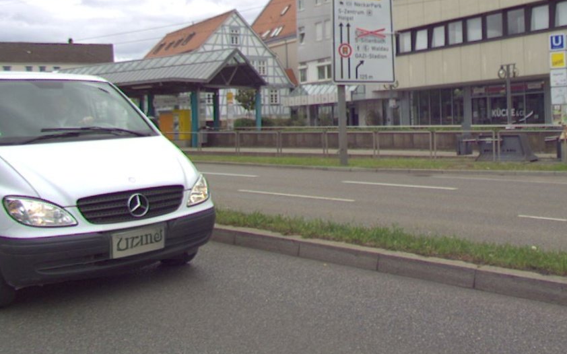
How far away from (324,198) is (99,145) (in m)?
6.38

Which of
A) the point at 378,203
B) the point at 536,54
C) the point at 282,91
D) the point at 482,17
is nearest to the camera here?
the point at 378,203

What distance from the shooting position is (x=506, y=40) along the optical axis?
117ft

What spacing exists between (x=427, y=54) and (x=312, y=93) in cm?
1600

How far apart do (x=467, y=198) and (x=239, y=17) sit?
5438 cm

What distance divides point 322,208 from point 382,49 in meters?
10.8

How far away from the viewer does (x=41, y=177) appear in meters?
5.77

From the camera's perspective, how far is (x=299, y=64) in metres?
68.0

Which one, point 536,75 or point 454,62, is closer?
point 536,75

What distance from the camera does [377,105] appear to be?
4990 cm

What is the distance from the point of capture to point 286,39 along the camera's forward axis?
69.4m

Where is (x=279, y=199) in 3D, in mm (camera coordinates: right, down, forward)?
(-49, 385, 12142)

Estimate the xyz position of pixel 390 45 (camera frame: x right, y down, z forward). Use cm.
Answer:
(336, -397, 2051)

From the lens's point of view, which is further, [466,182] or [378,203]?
[466,182]

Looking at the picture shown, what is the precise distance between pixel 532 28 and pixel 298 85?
3568cm

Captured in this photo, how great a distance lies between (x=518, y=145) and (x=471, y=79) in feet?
62.5

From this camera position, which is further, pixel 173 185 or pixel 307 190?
pixel 307 190

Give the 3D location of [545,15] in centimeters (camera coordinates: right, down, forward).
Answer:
(1384, -825, 3359)

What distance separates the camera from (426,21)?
134ft

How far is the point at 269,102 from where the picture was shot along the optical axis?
216 feet

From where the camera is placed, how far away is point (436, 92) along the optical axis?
44.1 meters

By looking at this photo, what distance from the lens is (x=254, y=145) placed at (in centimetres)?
3393

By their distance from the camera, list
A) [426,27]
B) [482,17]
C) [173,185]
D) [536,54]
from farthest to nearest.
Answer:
1. [426,27]
2. [482,17]
3. [536,54]
4. [173,185]
